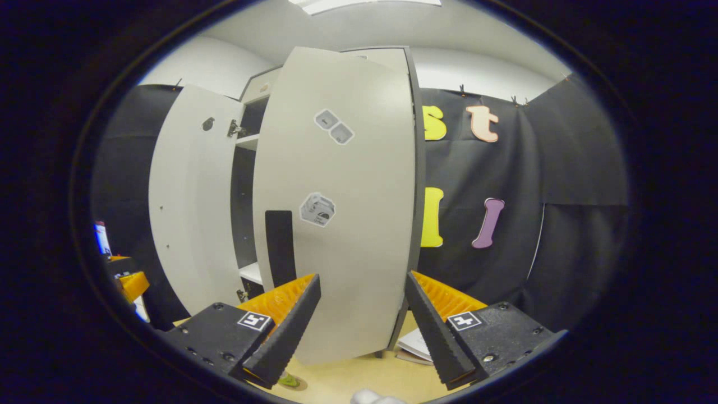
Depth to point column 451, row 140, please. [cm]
It's about 78.2 cm away.
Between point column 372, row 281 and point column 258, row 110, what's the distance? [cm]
About 66.2 cm.
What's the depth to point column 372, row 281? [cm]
Somewhere near 30.9 cm.
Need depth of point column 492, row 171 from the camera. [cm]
The camera is 71.6 cm from point column 492, row 171.
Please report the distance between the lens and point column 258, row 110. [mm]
Looks like 457 mm.
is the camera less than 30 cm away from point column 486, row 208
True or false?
false
